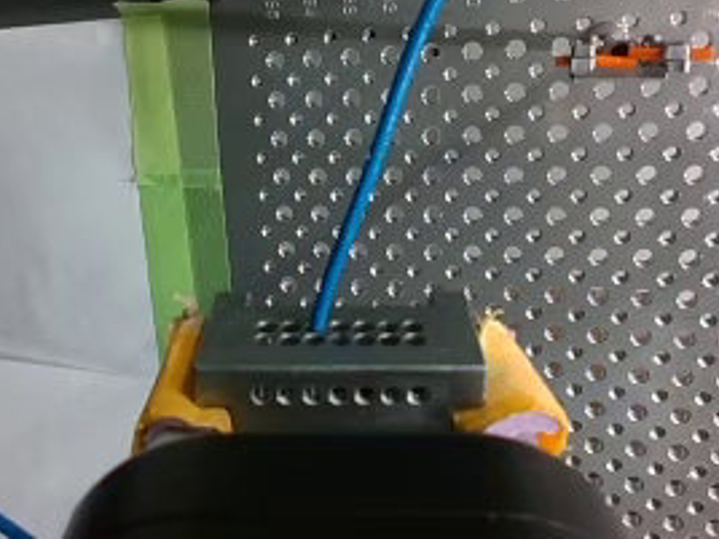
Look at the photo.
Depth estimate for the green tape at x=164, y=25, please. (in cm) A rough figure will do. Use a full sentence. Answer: Seen from the camera, the green tape at x=164, y=25 lies at a depth of 42 centimetres.
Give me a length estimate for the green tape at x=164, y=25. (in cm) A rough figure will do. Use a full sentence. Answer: The longest side of the green tape at x=164, y=25 is approximately 16 centimetres.
